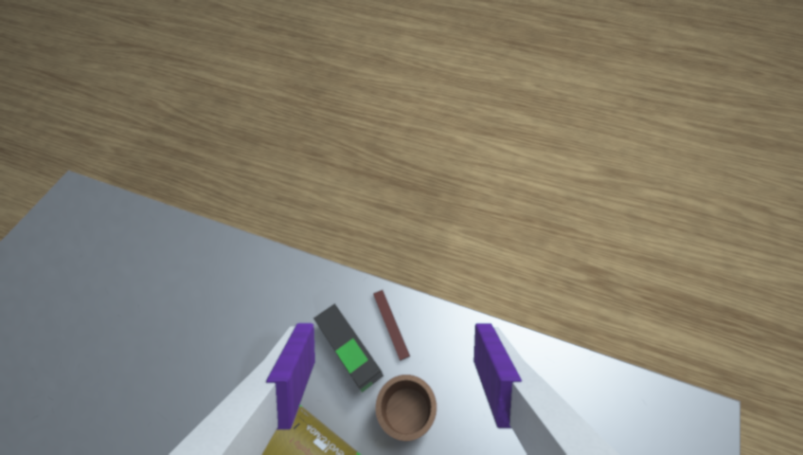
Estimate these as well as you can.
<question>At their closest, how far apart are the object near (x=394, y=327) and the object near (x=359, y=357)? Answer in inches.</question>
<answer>0.8</answer>
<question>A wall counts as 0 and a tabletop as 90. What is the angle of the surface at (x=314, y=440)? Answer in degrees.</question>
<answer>47</answer>
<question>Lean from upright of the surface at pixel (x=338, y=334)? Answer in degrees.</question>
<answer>90</answer>
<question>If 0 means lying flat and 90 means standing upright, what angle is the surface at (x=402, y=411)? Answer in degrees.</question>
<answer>0</answer>
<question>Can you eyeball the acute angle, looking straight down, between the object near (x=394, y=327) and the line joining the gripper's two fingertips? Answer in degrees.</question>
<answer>68</answer>
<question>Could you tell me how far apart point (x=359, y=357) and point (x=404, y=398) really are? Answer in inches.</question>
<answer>2.1</answer>
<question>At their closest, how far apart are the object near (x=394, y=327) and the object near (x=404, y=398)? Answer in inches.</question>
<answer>0.8</answer>
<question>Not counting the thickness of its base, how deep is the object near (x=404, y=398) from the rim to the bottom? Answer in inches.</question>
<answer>1.1</answer>
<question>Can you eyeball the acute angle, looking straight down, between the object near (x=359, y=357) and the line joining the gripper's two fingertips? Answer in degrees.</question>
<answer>54</answer>
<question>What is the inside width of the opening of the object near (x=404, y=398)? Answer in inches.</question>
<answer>1.6</answer>
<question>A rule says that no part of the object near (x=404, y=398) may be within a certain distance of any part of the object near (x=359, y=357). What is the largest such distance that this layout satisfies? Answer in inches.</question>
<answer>0.5</answer>
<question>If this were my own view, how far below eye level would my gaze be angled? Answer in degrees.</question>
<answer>60</answer>
